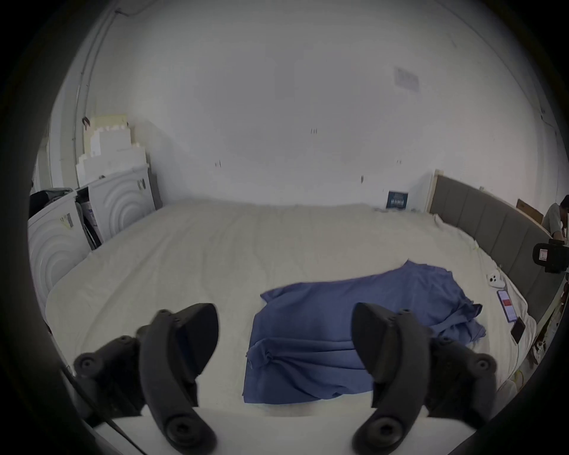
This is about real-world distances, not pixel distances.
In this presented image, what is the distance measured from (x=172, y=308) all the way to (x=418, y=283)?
2.247 feet

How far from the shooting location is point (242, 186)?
3.632 feet

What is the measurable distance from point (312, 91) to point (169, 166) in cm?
117.0

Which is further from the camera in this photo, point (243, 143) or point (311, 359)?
point (243, 143)

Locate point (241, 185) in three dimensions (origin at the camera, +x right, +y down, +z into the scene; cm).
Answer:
(-30.3, -29.5, 110.6)

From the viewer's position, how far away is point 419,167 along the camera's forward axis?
3.000 ft

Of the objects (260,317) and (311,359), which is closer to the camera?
(311,359)

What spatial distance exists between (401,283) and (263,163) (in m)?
0.979

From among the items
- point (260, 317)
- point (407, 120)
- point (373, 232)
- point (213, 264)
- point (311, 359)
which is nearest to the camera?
point (311, 359)

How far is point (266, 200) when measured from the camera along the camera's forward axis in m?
1.139

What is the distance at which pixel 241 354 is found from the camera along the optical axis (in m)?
0.260

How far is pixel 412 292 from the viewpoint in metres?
0.361

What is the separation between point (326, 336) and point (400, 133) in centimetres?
122.8

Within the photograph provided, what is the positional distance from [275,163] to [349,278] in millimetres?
841

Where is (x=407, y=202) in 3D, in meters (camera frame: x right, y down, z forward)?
(0.914, -0.195, 1.038)

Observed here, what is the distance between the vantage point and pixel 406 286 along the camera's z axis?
383mm

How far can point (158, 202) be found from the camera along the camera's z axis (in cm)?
121.2

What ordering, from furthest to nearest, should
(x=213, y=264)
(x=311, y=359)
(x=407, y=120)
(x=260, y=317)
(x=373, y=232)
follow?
1. (x=407, y=120)
2. (x=373, y=232)
3. (x=213, y=264)
4. (x=260, y=317)
5. (x=311, y=359)

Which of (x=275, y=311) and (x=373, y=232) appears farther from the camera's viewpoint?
(x=373, y=232)

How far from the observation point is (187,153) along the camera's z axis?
3.363ft

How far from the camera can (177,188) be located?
3.771 ft

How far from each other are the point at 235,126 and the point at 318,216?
30.78 inches

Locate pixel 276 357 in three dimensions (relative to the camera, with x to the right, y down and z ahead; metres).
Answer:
(-0.017, 0.241, 0.253)
